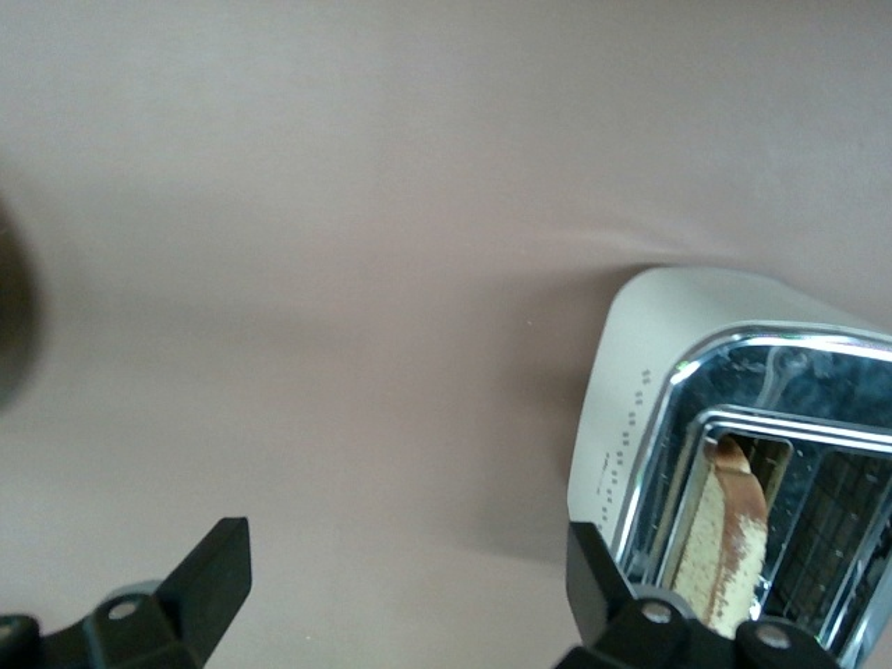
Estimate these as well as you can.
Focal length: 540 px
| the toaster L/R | right |
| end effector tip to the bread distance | 16.6 centimetres |
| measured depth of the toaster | 26.2 centimetres |
